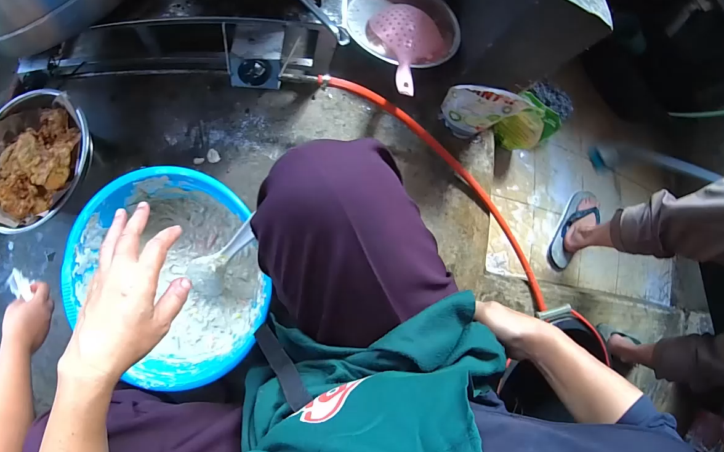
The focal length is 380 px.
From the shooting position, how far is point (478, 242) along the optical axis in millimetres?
814

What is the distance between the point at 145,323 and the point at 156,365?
0.246m

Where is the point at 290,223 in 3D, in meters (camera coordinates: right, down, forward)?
(-0.058, -0.002, 0.307)

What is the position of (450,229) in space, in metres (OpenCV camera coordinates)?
(0.190, 0.004, 0.797)

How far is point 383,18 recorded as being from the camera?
0.741 m

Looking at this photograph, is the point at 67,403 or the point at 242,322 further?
the point at 242,322

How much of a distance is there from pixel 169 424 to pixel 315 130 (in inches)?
23.67

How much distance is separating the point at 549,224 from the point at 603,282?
301mm

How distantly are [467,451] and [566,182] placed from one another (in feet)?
3.397

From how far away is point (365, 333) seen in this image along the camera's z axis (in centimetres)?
33.8

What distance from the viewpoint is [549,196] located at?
99.1 cm

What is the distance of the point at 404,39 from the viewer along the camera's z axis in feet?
2.370

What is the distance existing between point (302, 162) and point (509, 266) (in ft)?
2.530

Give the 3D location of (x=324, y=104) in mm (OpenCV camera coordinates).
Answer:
(-70, -254, 758)

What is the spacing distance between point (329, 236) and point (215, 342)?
31.8 cm

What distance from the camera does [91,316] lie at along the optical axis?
0.760 feet

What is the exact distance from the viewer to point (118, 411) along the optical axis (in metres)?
0.291

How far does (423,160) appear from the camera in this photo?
79.5 cm

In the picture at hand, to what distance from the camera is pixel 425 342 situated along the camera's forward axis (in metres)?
0.330
